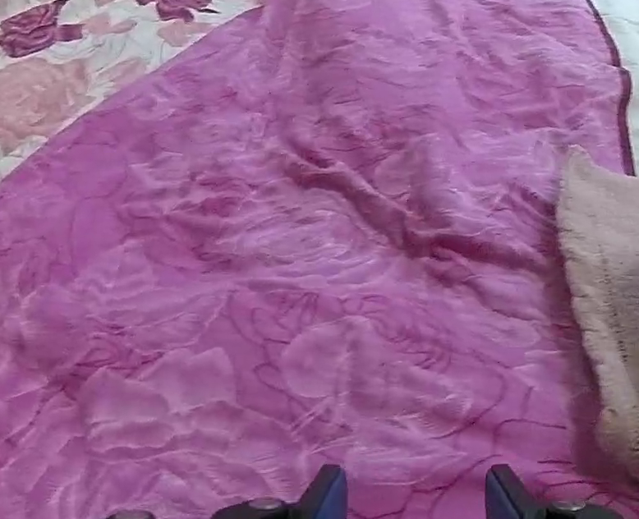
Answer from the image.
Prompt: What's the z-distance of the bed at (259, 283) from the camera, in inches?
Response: 12.0 in, roughly.

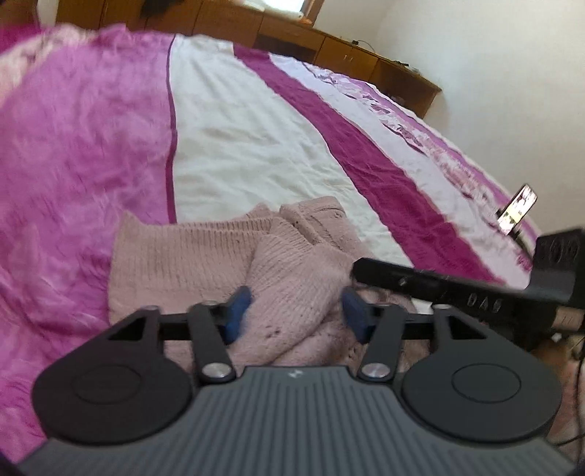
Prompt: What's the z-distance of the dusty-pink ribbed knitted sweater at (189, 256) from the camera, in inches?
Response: 7.8 in, roughly.

